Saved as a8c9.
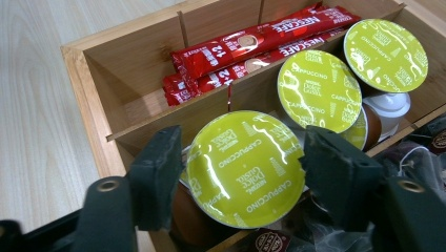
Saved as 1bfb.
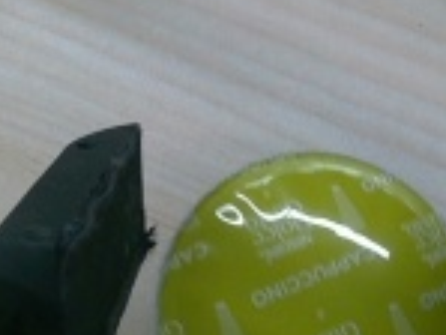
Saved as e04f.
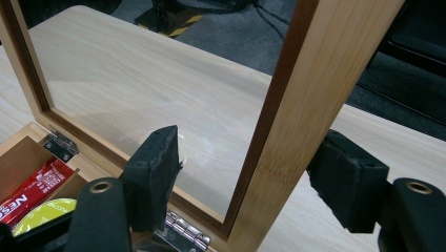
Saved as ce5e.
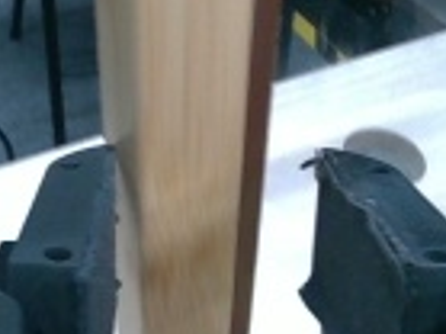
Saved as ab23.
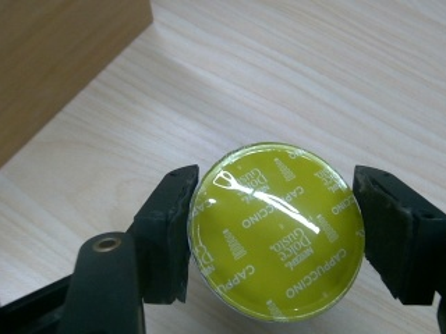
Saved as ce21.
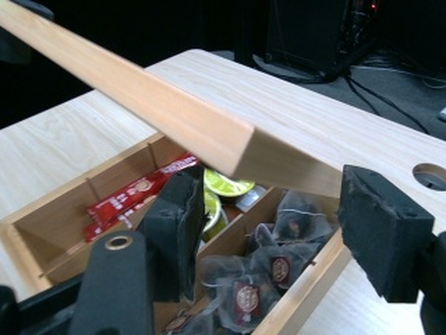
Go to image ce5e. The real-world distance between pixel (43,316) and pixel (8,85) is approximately 55 inches.
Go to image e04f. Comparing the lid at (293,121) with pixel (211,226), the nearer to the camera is the lid at (293,121).
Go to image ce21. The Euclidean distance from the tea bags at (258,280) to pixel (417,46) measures 74 inches.
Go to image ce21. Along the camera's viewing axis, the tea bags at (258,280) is 9 inches out.
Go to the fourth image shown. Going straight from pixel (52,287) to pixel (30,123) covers 51 inches.
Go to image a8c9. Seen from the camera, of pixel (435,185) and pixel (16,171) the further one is pixel (16,171).
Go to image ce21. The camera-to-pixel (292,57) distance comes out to 71 inches.
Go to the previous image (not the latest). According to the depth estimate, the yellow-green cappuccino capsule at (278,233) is 3 inches from the camera.
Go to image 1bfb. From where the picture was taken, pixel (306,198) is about 4 inches away.
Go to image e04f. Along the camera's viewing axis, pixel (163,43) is 16 inches out.
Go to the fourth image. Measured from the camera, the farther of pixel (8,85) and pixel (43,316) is pixel (8,85).
